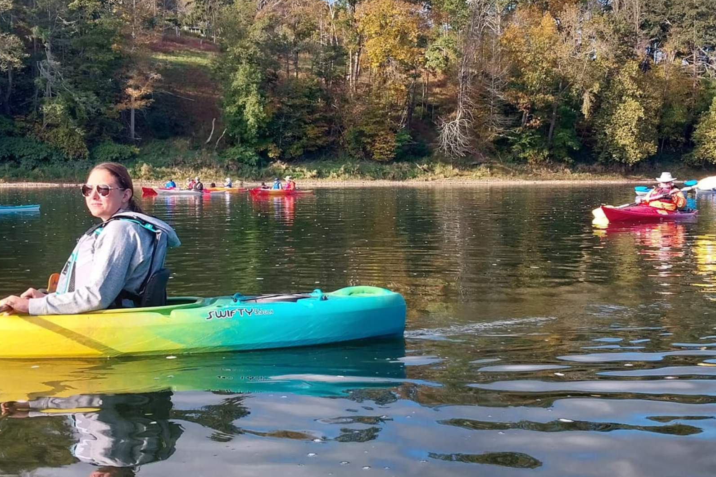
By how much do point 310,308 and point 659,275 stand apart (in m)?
6.16

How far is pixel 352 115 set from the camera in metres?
46.1

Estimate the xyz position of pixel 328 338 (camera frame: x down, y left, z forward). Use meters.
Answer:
(0.88, 0.26, 6.81)

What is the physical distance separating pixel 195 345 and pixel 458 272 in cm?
557

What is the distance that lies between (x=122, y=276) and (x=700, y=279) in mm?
7811

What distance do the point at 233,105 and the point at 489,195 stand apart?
59.2 ft

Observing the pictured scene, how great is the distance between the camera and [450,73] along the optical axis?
159ft

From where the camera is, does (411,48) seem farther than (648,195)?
Yes

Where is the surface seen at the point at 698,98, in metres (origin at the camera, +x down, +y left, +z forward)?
(-9.37, -22.72, 51.64)

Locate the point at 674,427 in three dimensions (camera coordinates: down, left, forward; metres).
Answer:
(1.13, -1.90, 4.69)

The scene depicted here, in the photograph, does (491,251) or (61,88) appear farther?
(61,88)

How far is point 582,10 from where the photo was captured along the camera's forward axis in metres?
55.1

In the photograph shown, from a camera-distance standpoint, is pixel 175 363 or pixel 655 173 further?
pixel 655 173

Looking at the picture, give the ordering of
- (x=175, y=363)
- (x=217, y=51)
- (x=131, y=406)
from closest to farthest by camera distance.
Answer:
(x=131, y=406)
(x=175, y=363)
(x=217, y=51)

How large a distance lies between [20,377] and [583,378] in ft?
13.9

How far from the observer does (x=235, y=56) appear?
143 ft

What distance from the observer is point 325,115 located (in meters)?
46.8

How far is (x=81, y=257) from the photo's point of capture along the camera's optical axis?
232 inches

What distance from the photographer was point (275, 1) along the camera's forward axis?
1942 inches

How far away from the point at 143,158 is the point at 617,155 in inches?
1121

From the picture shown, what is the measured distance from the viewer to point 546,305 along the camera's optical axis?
8.61m

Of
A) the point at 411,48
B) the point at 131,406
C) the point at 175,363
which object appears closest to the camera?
the point at 131,406

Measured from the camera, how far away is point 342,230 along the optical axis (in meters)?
17.2
